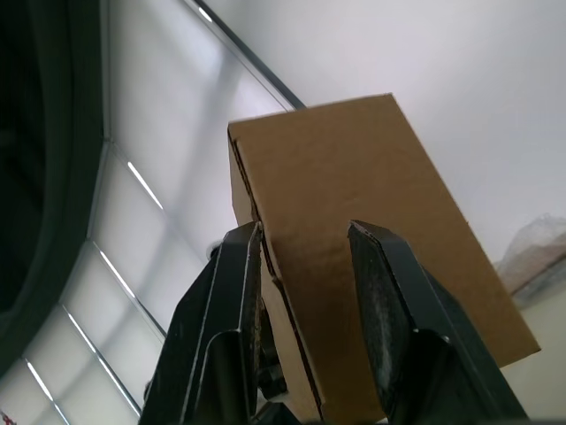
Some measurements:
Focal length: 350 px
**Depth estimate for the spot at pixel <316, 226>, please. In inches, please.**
Around 4 inches.

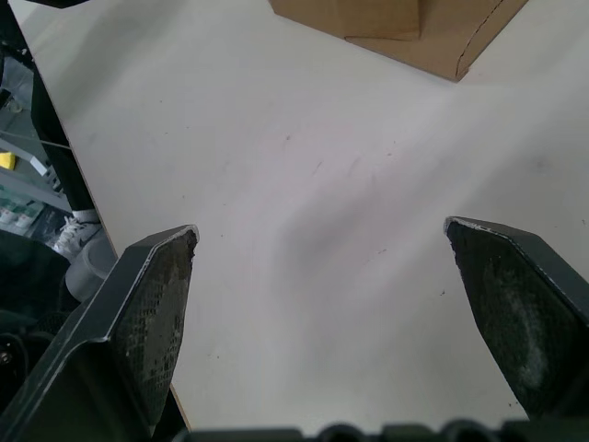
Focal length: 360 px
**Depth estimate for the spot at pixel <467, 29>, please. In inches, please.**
Around 6 inches.

